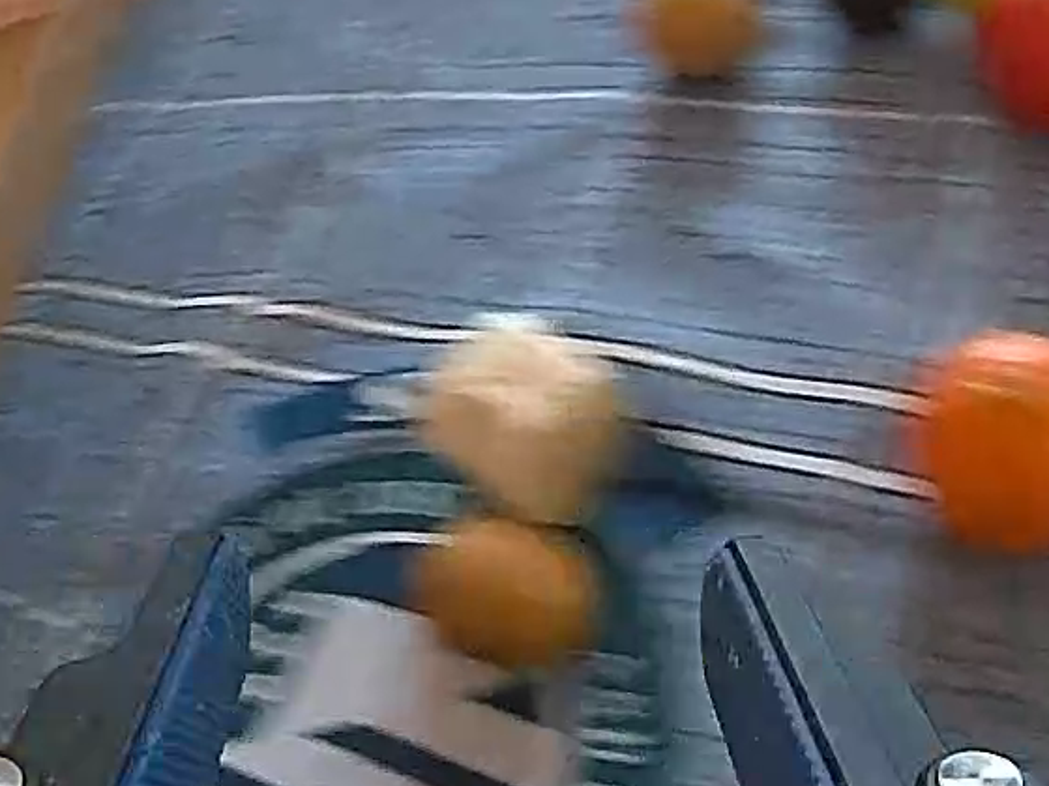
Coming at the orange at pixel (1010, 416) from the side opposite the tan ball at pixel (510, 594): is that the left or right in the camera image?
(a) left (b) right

b

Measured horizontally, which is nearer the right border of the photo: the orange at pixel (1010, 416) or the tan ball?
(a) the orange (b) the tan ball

a

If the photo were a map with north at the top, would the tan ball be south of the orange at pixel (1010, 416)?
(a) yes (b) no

a

